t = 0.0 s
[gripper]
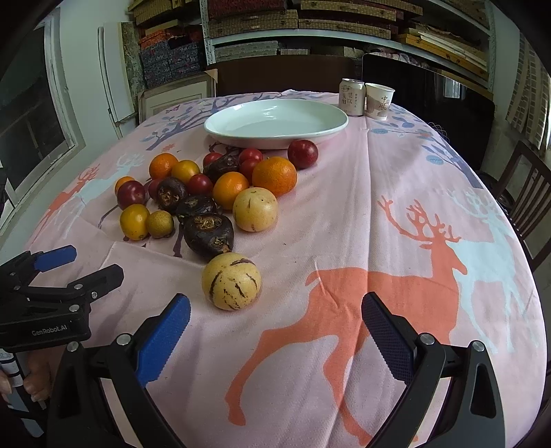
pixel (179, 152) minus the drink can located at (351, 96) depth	-2.4in.
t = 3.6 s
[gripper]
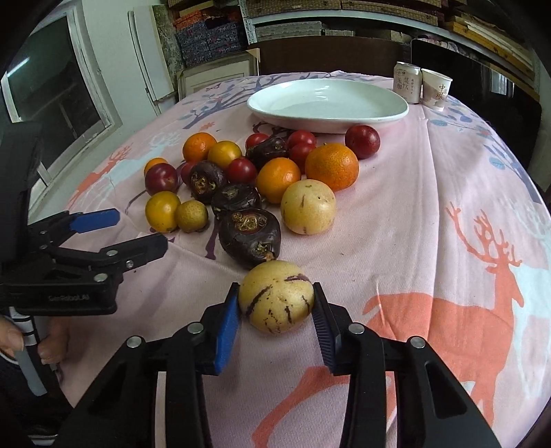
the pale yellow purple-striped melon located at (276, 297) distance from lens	3.8in.
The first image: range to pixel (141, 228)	7.2in.
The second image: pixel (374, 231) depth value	5.8in.
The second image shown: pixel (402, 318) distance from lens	4.1in.
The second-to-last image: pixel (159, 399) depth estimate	3.6in.
